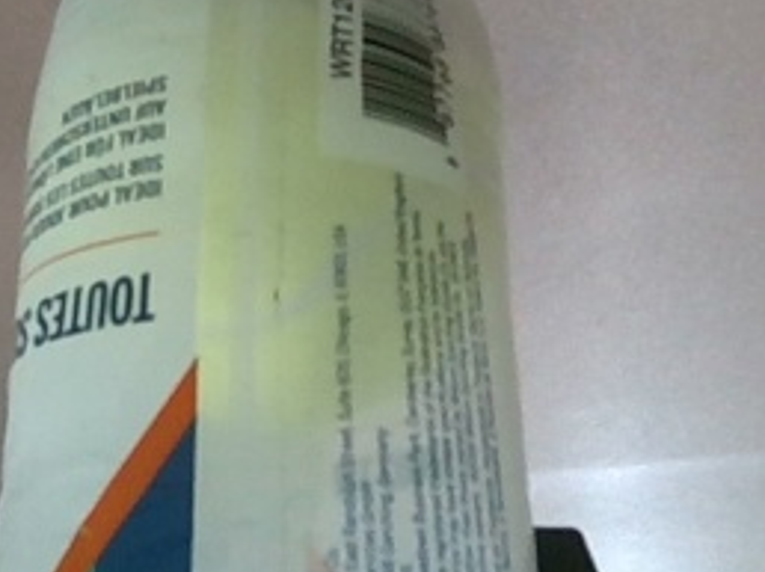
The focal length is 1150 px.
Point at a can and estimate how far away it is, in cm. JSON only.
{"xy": [259, 380], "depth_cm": 11.7}
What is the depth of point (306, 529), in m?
0.11
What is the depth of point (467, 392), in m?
0.13
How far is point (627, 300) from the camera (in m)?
0.34
